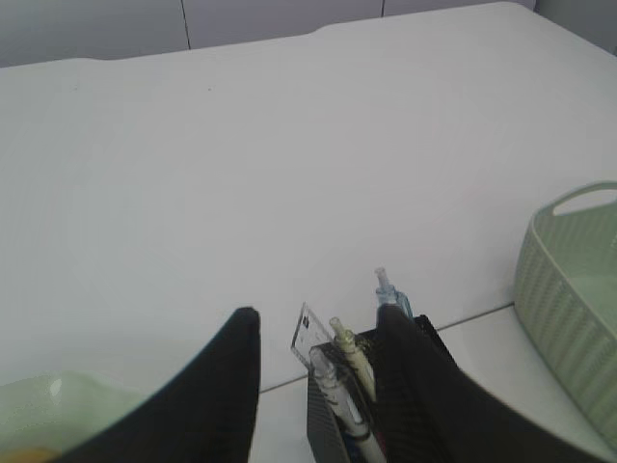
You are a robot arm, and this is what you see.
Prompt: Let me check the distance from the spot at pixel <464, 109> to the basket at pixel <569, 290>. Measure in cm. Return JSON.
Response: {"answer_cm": 37.5}

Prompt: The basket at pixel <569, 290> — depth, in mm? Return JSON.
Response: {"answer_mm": 310}

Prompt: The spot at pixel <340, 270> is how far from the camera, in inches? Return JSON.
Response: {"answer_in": 16.8}

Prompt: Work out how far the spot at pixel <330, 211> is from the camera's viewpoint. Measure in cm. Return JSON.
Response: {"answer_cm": 48.2}

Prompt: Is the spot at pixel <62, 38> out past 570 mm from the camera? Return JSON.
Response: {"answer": true}

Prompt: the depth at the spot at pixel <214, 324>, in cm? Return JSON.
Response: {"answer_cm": 38.4}

